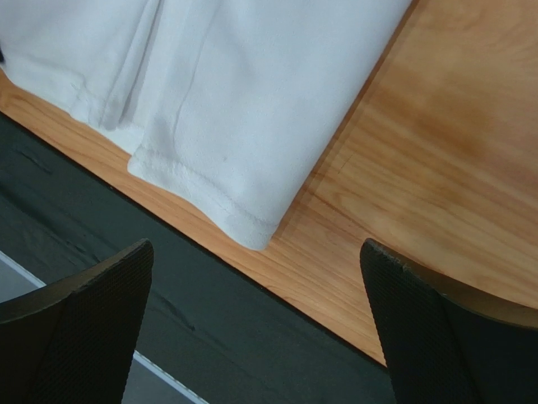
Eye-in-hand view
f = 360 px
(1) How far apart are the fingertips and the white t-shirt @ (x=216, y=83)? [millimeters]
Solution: around 86 mm
